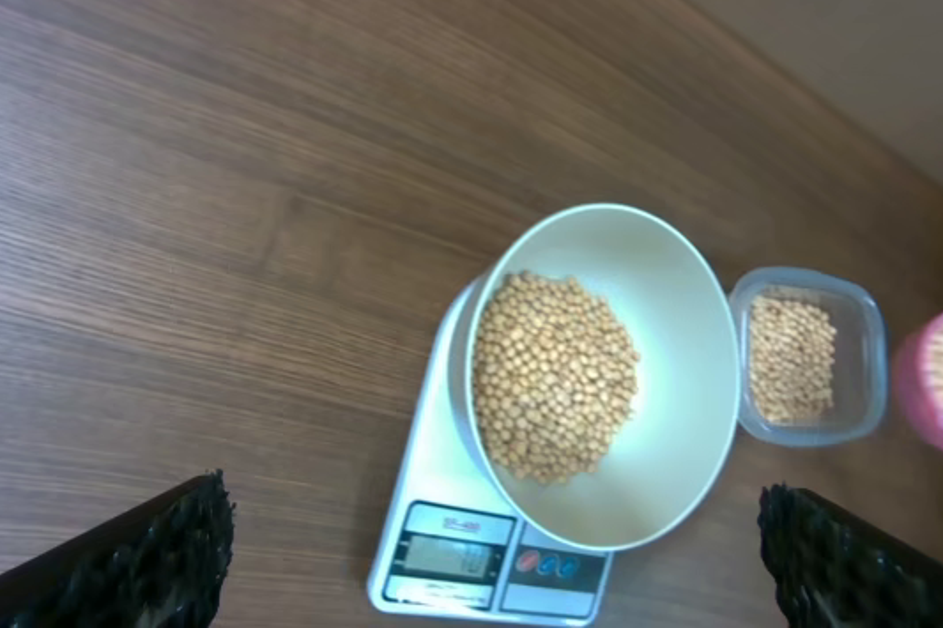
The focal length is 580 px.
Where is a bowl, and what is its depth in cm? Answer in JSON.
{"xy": [605, 245], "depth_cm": 32.5}
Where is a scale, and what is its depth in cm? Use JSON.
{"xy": [467, 565], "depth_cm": 32.4}
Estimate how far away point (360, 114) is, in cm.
33.6
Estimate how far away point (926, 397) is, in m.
0.266
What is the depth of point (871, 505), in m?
0.532
